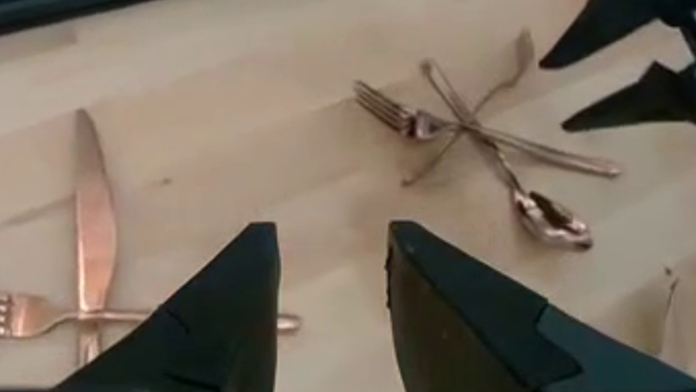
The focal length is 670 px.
Is 'go right' good advice for getting the gripper to the fork at (3, 315), judging by the camera view?
Options: yes | no
=> no
To start with the rightmost of the two items in the image, which should the arm pick up, the fork at (3, 315) or the spoon at (545, 216)?
Options: the fork | the spoon
=> the spoon
If you spun the picture half a turn, which of the fork at (3, 315) or the spoon at (545, 216) would sit lower in the frame?
Options: the spoon | the fork
=> the spoon
